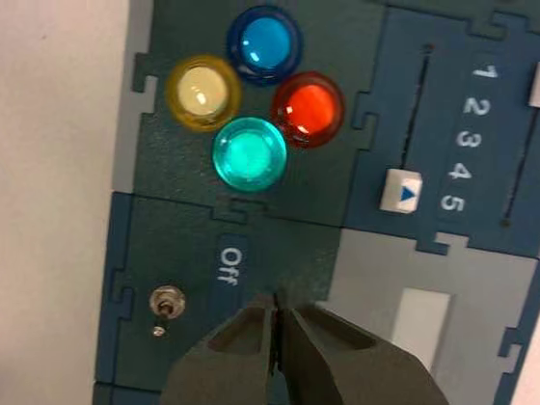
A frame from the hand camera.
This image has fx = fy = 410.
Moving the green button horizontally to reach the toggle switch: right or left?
left
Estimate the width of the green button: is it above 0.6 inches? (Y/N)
Y
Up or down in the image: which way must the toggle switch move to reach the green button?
up
